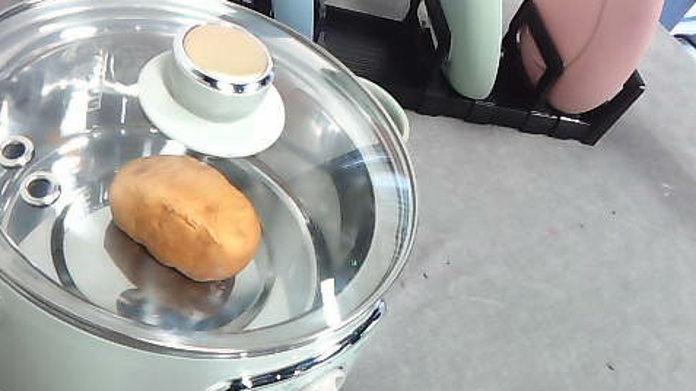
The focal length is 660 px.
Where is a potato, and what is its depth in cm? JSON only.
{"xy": [186, 218], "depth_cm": 36.3}
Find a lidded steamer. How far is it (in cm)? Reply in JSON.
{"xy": [124, 368], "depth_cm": 28.3}
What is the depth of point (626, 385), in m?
0.532
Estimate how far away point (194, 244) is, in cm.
36.5
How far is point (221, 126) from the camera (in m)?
0.301
